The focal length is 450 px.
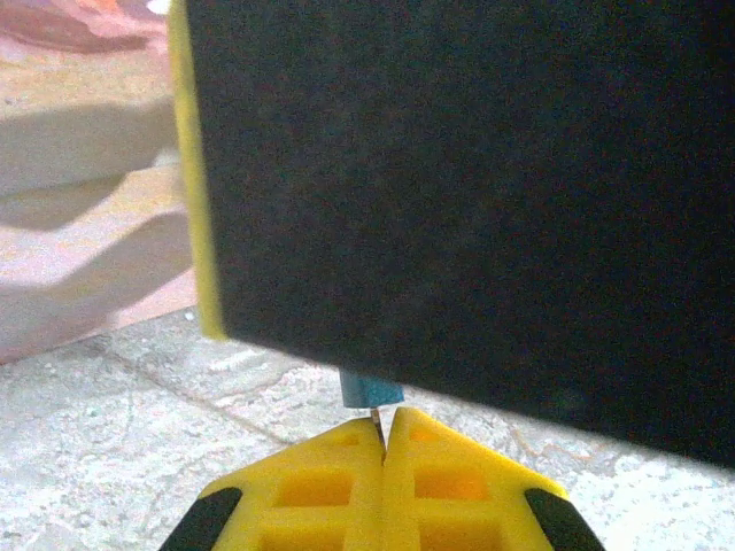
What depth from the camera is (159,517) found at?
0.387ft

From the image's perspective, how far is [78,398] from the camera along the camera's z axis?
128 millimetres

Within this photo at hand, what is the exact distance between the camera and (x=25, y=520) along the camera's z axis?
0.372 ft

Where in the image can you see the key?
(376,420)

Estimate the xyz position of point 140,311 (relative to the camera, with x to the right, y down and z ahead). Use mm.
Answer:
(-73, 11, 140)

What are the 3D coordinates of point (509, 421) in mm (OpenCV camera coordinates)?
(43, 46, 143)

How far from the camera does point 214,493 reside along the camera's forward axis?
0.06 metres

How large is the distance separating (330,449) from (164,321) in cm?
8.9

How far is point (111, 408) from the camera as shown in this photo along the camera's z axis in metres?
0.13

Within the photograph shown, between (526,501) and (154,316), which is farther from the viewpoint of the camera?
(154,316)

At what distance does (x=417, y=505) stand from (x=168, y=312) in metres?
0.11

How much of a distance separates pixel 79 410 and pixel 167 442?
1.05 inches

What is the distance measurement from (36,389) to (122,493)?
0.131ft

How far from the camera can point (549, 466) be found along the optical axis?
0.14m

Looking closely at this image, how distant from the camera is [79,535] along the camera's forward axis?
0.373 feet

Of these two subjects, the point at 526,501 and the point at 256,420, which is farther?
the point at 256,420

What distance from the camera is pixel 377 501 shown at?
62mm
